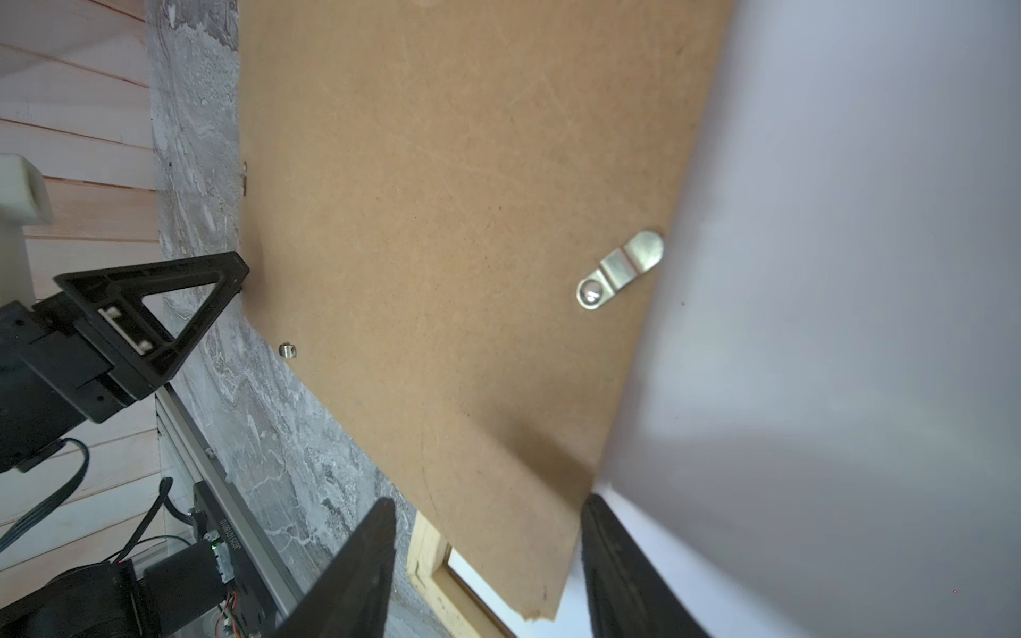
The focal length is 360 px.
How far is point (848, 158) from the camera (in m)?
0.07
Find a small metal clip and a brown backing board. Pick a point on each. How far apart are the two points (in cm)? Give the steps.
Small metal clip: pixel (633, 260), depth ~ 8.4 cm
Brown backing board: pixel (466, 142), depth ~ 10.7 cm
Gap across the image ~ 5.4 cm
Depth gap = 10.7 - 8.4 = 2.3 cm
Distance = sqrt(gap across the image**2 + depth gap**2) = sqrt(5.4**2 + 2.3**2) = 5.9 cm
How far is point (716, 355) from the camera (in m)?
0.09
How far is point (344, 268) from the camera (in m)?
0.16
